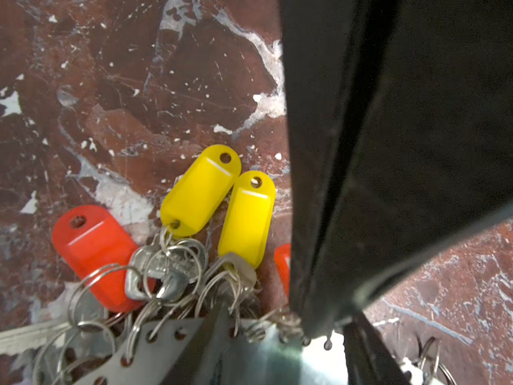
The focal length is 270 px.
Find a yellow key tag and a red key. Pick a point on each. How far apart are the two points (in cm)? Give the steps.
Yellow key tag: at (188, 206), depth ≈ 12.5 cm
Red key: at (92, 241), depth ≈ 11.2 cm
Gap across the image ≈ 3.7 cm
Depth gap = 12.5 - 11.2 = 1.3 cm
Straight-line distance = √(gap across the image² + depth gap²) = √(3.7² + 1.3²) = 3.9 cm
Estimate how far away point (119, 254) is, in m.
0.113
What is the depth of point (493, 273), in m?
0.161
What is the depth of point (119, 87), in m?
0.147
